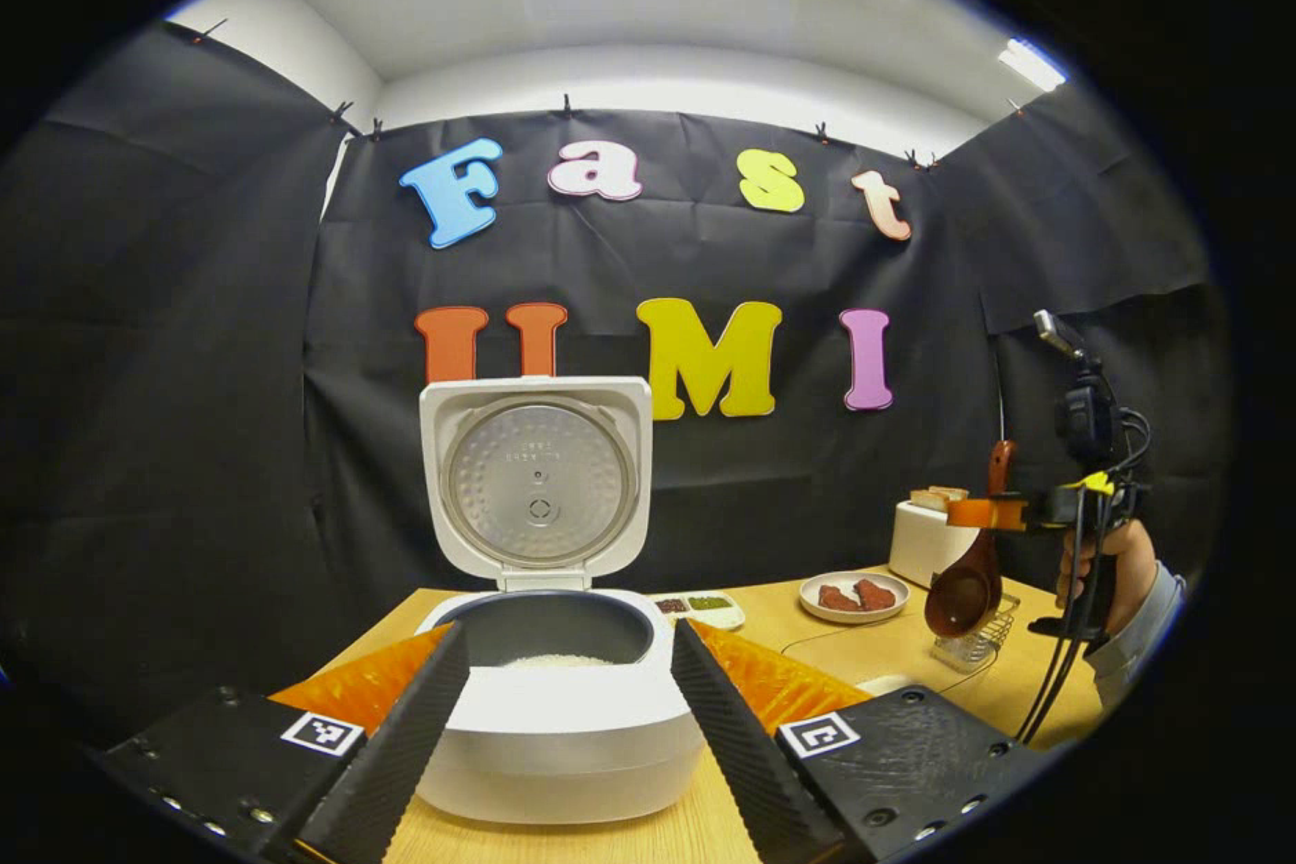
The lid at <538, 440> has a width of 21.6 centimetres.
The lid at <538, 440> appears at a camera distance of 41.0 centimetres.
